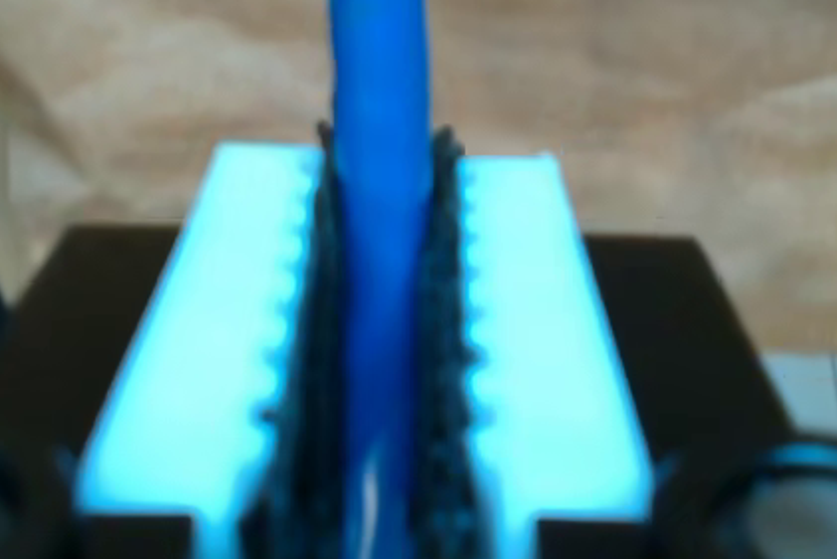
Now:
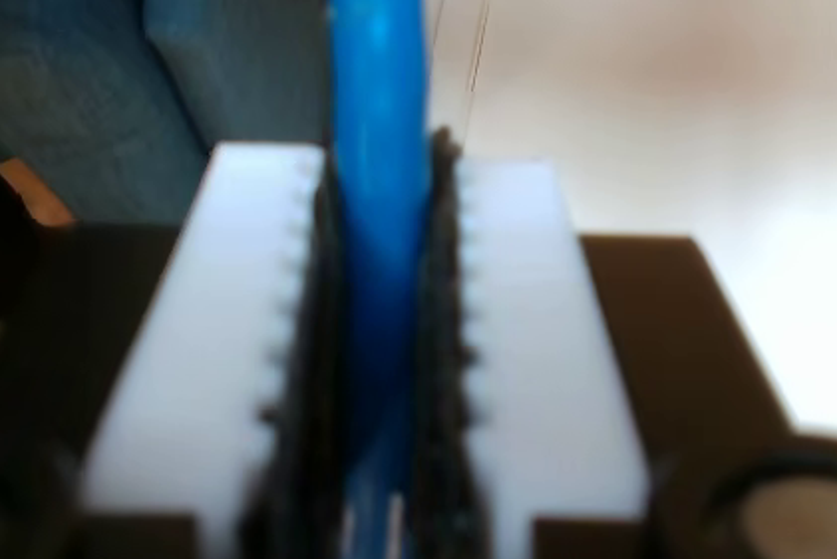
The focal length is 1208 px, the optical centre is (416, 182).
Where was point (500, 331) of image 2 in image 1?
moved
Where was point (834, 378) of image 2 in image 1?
out of view
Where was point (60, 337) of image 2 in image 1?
on the gripper
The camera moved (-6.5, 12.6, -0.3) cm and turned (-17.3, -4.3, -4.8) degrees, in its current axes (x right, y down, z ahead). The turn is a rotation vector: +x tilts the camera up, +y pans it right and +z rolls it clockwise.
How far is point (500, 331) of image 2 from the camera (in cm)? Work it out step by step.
Match in image 1: it moved, so can't triangulate
Estimated depth ≈ 8.1 cm
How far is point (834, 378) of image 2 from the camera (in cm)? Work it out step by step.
Match in image 1: out of view, so can't triangulate
Estimated depth ≈ 161.4 cm
